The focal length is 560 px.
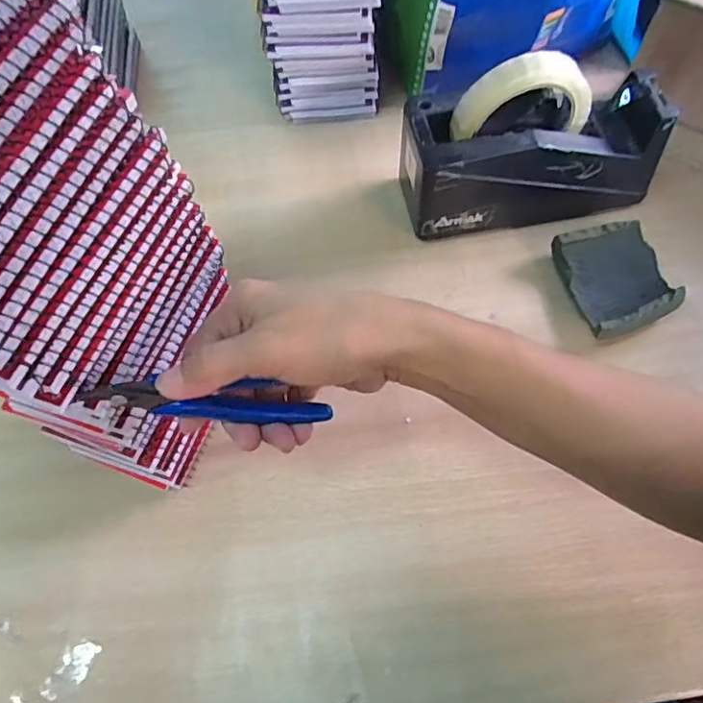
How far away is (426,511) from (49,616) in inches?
10.01

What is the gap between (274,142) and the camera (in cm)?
53.7

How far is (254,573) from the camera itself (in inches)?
14.50

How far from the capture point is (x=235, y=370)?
9.60 inches

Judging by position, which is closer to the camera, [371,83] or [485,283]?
[485,283]

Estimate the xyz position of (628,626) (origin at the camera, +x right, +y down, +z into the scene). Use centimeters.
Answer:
(17.2, 17.1, 35.0)

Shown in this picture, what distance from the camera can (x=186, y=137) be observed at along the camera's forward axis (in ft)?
1.80

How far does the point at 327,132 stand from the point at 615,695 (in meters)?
0.50

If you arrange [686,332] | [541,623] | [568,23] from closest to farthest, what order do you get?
1. [541,623]
2. [686,332]
3. [568,23]

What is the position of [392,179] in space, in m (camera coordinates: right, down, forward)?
(0.037, -0.156, 0.501)

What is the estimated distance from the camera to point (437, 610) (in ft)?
1.16

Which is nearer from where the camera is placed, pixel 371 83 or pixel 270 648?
pixel 270 648

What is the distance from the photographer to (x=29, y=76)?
0.631ft

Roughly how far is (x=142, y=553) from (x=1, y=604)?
0.296ft

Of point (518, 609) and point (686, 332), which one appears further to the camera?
point (686, 332)

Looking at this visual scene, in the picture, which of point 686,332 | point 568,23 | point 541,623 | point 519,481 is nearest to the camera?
point 541,623

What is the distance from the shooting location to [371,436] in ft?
1.31

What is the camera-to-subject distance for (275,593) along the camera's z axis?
364 mm

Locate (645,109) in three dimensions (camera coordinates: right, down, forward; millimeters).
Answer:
(224, -184, 420)

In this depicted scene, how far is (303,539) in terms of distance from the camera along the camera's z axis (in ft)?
1.23

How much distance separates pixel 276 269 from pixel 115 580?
0.26 m

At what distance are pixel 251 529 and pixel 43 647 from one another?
145mm

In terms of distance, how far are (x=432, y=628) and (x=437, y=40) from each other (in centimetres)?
46.7
